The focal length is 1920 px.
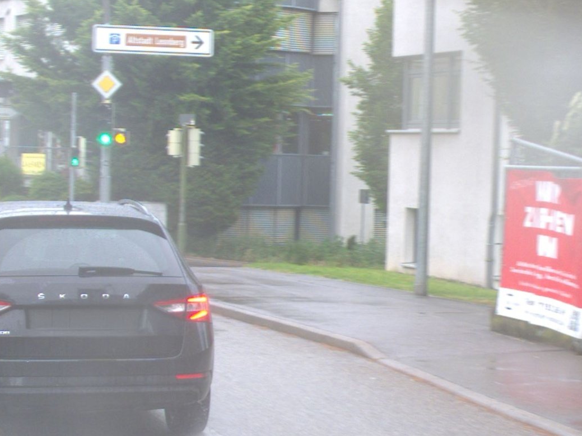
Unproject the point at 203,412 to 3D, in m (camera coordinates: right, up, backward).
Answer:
(-0.49, -1.08, -10.75)

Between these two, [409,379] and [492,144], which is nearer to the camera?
[409,379]

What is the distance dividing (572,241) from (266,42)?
36.7 m

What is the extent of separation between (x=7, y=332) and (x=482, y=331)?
10296 mm

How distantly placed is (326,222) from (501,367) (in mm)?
47055

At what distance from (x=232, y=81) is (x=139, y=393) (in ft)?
147

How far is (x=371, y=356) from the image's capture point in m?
18.6

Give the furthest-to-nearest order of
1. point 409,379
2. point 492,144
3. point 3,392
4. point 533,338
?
point 492,144 → point 533,338 → point 409,379 → point 3,392

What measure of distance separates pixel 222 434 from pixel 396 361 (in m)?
7.23

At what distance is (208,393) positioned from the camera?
10.8 m

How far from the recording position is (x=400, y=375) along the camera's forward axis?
16749 mm

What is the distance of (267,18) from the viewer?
56.2 meters

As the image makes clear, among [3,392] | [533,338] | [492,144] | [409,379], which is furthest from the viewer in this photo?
[492,144]

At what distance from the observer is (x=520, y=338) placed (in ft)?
64.4

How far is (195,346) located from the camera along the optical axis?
10.7 metres

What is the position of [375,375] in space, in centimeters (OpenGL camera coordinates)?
(74, -137, -1676)

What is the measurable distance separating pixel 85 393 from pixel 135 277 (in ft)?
2.26

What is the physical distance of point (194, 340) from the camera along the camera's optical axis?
1073 centimetres

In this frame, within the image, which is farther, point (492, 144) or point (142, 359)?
point (492, 144)

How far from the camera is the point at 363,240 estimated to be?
63041mm

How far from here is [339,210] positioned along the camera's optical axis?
63.9 meters

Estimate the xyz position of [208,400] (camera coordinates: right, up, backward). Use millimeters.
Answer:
(-464, -1015, -10745)
